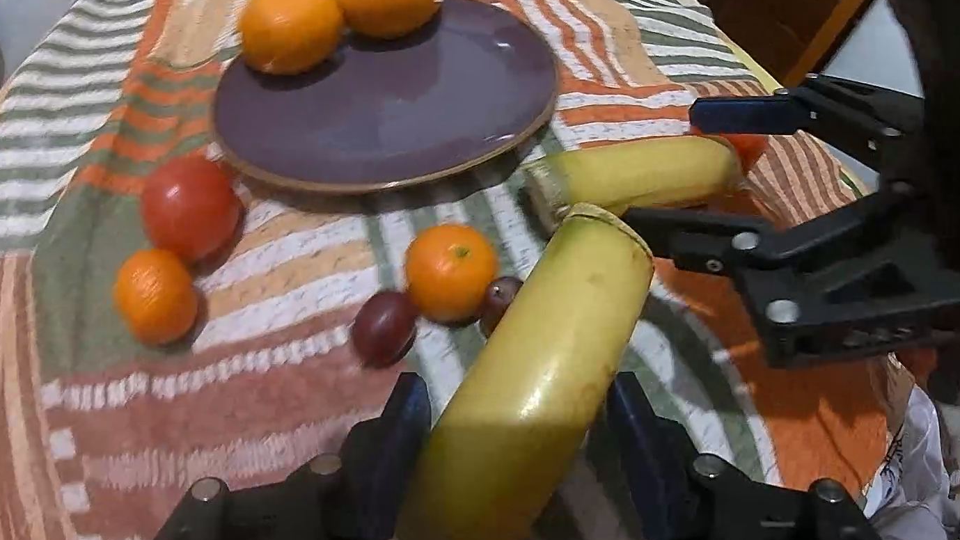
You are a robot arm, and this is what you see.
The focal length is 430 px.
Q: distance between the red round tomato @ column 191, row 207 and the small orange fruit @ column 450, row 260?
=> 4.2 in
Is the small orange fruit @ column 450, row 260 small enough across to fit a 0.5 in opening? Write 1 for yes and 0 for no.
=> 0
